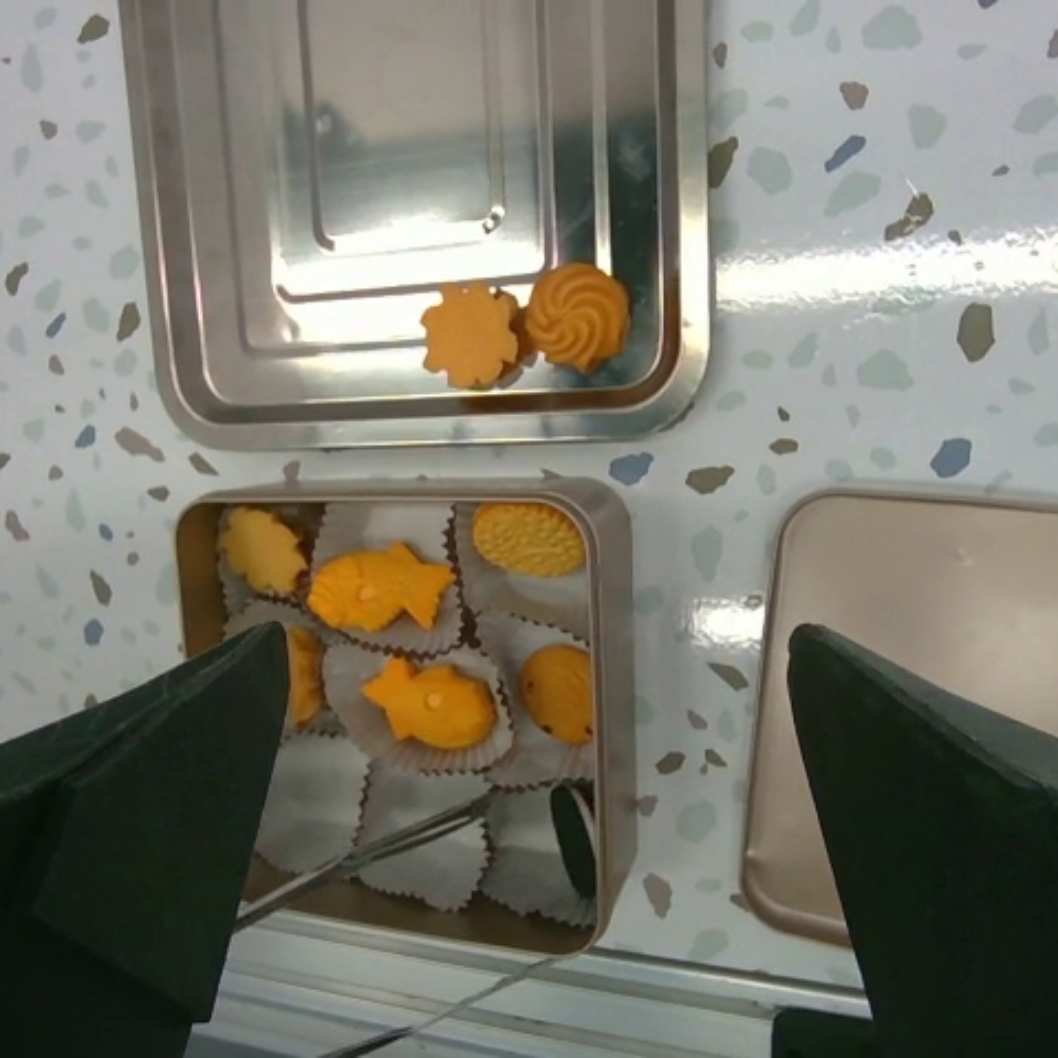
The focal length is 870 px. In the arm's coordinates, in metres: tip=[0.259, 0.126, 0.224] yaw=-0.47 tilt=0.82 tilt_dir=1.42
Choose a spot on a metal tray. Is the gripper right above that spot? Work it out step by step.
Metal tray: at (347, 155)
Going straight down, the gripper lands at: (713, 530)
Gap right in the image ≈ -0.158 m
Gap up in the image ≈ 0.160 m
Image right, in the arm's axes = (cos(yaw), sin(yaw)) = (cos(-0.47), sin(-0.47)) = (0.892, -0.453)
Image up, in the arm's axes = (-sin(yaw), cos(yaw)) = (0.453, 0.892)
Move = gap right · image right + gap up · image up = -0.158 · (0.892, -0.453) + 0.160 · (0.453, 0.892) = (-0.068, 0.214) m
Goal = tip + move = (0.259, 0.126) + (-0.068, 0.214) = (0.191, 0.340) m
Length of the move = √((-0.068)² + 0.214²) = 0.225 m
Lined up (within 0.02 m)? 0.225 ≥ 0.02, so no
